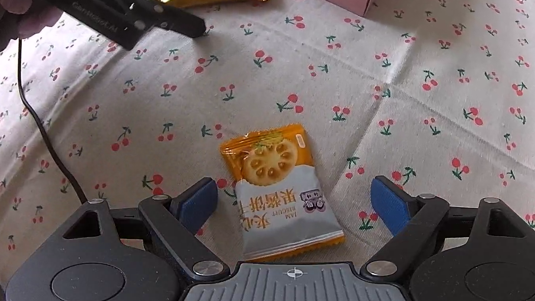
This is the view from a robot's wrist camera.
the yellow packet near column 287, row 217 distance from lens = 140 mm.
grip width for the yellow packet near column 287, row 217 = 42 mm.
